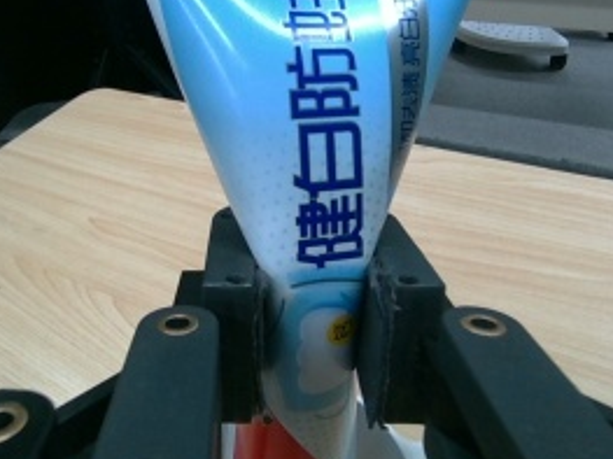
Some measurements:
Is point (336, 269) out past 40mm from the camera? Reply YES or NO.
YES
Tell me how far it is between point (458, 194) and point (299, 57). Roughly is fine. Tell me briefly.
Roughly 328mm in a straight line.
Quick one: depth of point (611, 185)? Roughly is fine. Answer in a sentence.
I'd estimate 383mm.
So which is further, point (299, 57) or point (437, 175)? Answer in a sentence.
I'd go with point (437, 175).
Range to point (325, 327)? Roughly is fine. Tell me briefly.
Roughly 87mm from the viewpoint.
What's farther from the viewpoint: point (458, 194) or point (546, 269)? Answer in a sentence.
I'd go with point (458, 194).
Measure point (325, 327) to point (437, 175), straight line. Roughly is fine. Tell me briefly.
roughly 332mm
